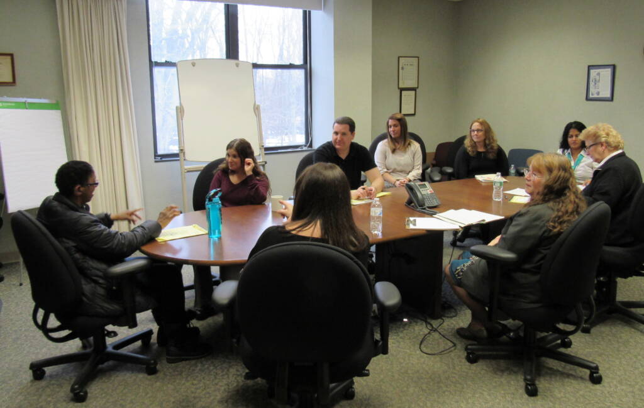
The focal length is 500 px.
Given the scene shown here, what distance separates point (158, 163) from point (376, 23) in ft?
9.43

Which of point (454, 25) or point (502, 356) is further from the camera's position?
point (454, 25)

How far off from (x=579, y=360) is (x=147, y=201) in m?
3.77

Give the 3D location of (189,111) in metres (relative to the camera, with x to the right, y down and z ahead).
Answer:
(-1.18, -0.82, 4.42)

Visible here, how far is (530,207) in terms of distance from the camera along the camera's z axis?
2.21 meters

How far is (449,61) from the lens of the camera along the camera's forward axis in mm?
6164

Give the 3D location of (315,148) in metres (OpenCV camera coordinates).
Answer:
(-0.07, -0.63, 5.56)

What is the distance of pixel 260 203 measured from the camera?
3361mm

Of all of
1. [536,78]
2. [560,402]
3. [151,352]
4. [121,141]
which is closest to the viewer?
[560,402]

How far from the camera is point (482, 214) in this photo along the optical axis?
2.94 m

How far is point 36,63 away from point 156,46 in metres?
1.04

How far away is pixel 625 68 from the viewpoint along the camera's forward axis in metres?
4.48

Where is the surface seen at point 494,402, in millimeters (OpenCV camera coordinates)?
(770, 883, 2211)

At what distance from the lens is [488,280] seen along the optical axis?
7.61 ft

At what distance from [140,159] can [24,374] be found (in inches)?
97.2

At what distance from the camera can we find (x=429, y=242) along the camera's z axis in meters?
2.91

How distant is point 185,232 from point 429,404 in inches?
57.7

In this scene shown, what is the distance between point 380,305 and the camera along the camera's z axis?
1.71 m

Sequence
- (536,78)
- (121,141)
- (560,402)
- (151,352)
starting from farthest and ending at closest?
(536,78), (121,141), (151,352), (560,402)

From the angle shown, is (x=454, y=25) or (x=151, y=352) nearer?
(x=151, y=352)

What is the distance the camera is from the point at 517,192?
3.56m

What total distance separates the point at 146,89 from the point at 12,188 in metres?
1.45
